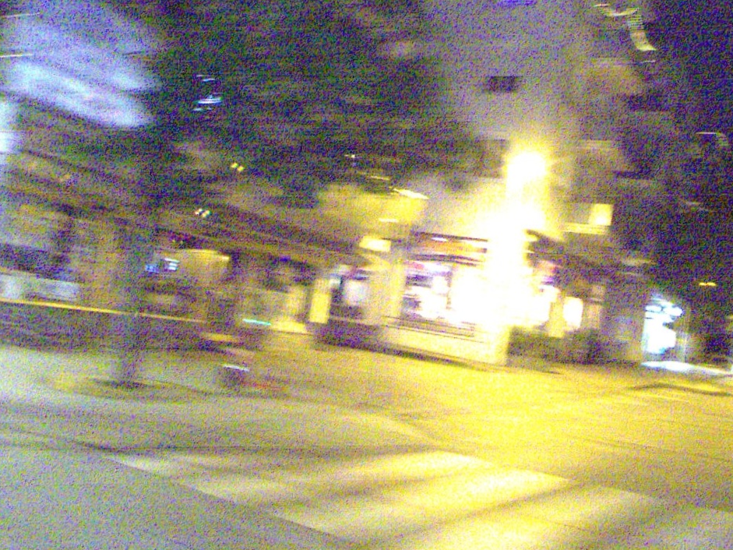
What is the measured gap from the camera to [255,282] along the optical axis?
62.1ft

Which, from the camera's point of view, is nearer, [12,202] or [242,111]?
[242,111]

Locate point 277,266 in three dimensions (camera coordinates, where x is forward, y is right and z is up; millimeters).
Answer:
(21874, -2410, 209)

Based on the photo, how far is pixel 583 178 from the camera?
99.5 feet

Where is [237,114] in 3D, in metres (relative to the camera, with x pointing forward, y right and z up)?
(9.49, -1.51, 1.82)

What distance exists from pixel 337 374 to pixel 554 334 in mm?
15788

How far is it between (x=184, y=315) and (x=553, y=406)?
835cm

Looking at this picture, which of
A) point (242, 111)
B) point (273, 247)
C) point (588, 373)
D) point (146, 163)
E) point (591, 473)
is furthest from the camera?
point (588, 373)

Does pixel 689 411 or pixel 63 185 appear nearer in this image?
pixel 63 185

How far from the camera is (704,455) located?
36.9 feet

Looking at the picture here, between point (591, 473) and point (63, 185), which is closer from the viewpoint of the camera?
point (591, 473)

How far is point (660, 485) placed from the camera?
8.39m

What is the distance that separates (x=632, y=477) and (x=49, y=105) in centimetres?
731

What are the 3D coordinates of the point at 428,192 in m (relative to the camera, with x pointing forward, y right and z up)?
(27.34, 2.26, 2.79)

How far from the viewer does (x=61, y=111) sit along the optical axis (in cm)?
763

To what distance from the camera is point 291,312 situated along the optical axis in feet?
66.0

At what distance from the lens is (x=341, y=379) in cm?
1586

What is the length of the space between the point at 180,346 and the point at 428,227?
485 inches

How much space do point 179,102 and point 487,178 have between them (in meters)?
18.3

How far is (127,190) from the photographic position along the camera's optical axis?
1413 cm

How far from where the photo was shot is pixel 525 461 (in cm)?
923

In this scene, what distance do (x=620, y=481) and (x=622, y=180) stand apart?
25740 millimetres

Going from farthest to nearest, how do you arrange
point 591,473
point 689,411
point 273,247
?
point 689,411 → point 273,247 → point 591,473
